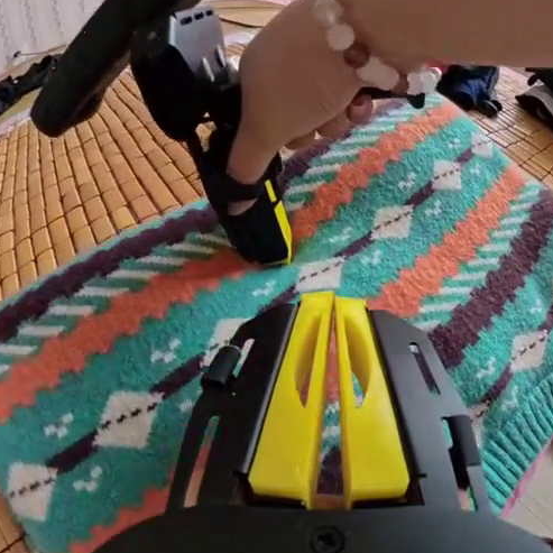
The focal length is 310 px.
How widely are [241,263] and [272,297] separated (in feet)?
0.107

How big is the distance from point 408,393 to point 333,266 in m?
0.139

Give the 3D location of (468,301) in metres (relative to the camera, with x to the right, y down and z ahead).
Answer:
(0.130, 0.016, 0.188)

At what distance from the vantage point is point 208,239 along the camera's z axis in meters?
0.212

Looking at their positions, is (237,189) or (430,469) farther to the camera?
(237,189)

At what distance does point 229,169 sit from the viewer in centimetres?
15.4

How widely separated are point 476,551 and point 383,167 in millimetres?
245

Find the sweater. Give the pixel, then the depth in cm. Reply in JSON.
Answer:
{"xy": [425, 238], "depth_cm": 21.4}

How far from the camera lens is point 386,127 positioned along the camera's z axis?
0.242 m

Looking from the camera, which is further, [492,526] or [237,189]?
[237,189]

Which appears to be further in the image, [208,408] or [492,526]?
[208,408]

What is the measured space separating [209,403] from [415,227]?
7.77 inches

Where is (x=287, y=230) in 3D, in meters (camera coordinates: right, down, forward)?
(0.007, -0.030, 0.206)

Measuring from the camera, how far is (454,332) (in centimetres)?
17.6

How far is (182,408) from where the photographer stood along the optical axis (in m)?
0.152

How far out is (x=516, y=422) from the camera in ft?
0.478

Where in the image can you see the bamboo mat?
[21, 204]

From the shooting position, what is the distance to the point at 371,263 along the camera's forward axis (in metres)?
0.206

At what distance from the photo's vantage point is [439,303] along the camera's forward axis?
188 mm
